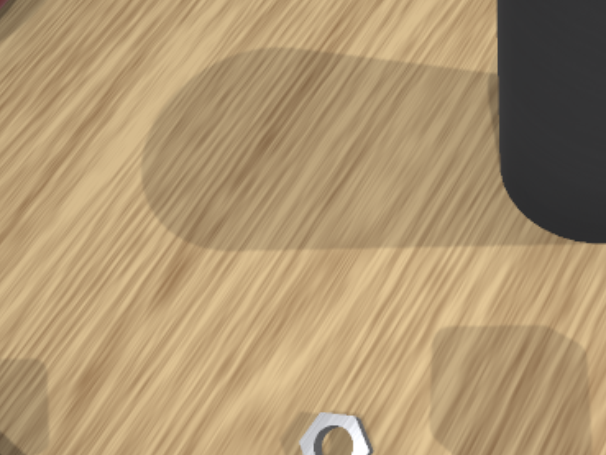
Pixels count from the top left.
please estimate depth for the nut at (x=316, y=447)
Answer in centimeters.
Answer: The camera's distance to the nut at (x=316, y=447) comes out to 12.0cm.
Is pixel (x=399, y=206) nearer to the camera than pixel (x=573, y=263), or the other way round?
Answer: Of pixel (x=573, y=263) and pixel (x=399, y=206), the one in front from the camera's view is pixel (x=573, y=263).
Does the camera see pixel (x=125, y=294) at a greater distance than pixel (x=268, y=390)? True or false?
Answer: True.
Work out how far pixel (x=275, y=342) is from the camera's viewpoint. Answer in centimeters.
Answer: Relative to the camera, pixel (x=275, y=342) sits at a depth of 14.2cm.
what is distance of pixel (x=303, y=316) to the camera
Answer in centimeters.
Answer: The estimated depth of pixel (x=303, y=316) from the camera is 14.4cm.
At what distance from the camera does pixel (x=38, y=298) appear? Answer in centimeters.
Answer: Seen from the camera, pixel (x=38, y=298) lies at a depth of 17.4cm.
